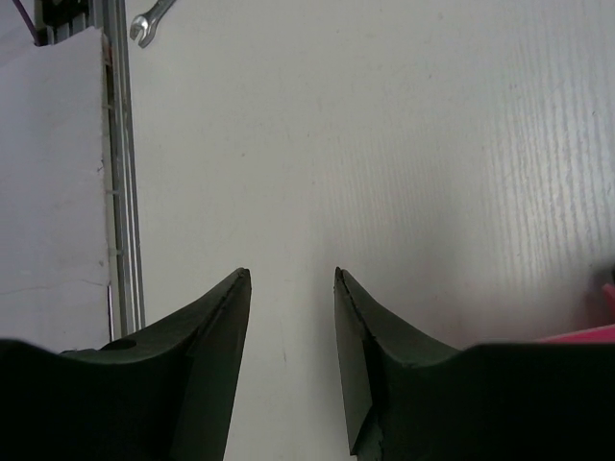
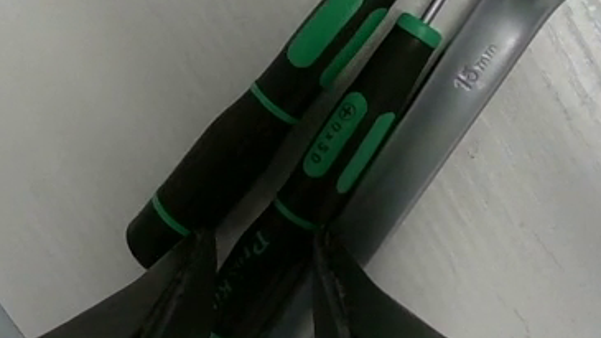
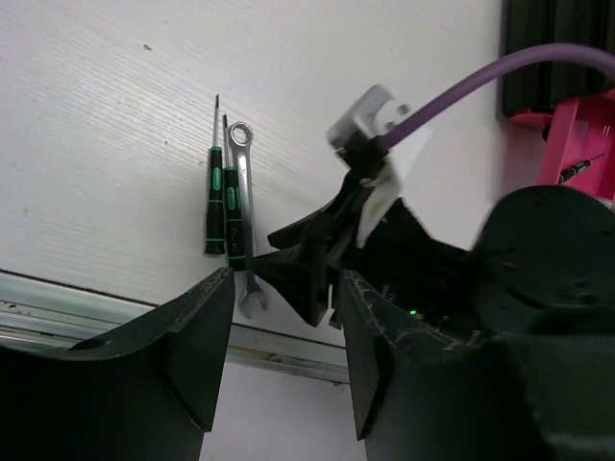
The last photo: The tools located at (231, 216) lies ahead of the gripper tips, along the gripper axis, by 6.0 inches.
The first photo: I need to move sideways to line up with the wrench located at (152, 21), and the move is 6.0 inches left.
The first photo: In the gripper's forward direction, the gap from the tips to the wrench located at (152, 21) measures 12.7 inches.
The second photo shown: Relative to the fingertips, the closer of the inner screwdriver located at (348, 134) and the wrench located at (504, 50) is the inner screwdriver.
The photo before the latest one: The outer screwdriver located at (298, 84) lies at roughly 5.4 inches from the camera.
